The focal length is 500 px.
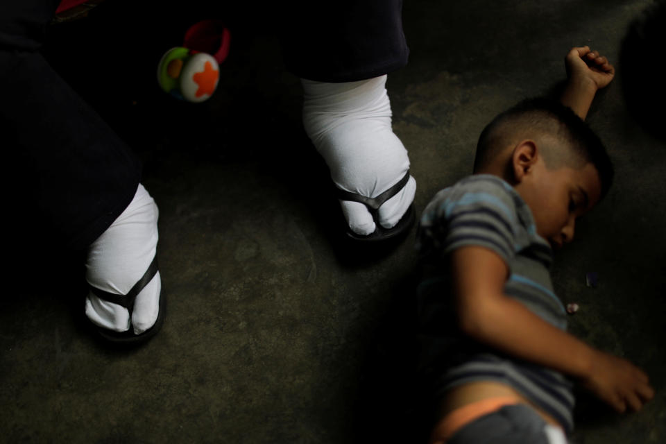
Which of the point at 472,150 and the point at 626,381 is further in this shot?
the point at 472,150

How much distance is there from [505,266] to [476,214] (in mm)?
80

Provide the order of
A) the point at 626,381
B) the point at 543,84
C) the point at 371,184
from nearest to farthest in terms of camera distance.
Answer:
the point at 626,381 < the point at 371,184 < the point at 543,84

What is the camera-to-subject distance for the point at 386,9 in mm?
847

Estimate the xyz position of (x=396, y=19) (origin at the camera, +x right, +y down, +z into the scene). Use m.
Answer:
(0.11, -0.36, 0.88)

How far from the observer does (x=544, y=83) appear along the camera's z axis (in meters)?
1.12

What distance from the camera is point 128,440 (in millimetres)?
922

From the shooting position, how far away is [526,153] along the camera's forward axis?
759 millimetres

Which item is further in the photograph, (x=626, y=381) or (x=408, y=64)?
(x=408, y=64)

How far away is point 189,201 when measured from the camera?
1116mm

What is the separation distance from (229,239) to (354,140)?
35 cm

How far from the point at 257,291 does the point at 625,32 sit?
1.01 metres

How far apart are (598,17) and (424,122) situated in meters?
0.49

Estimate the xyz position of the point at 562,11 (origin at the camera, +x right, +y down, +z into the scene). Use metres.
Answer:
(0.55, -0.50, 1.18)

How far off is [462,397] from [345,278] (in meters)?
0.38

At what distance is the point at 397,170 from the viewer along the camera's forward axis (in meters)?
0.96

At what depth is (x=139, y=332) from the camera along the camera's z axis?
959 mm

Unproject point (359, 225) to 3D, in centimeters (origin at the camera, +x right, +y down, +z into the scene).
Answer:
(5, 1, 95)

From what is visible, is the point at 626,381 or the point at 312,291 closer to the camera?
the point at 626,381

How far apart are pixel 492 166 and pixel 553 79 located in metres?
0.46

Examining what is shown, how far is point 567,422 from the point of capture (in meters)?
0.70

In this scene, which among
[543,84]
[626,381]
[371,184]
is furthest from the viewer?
[543,84]

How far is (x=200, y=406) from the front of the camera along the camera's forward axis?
3.07 feet
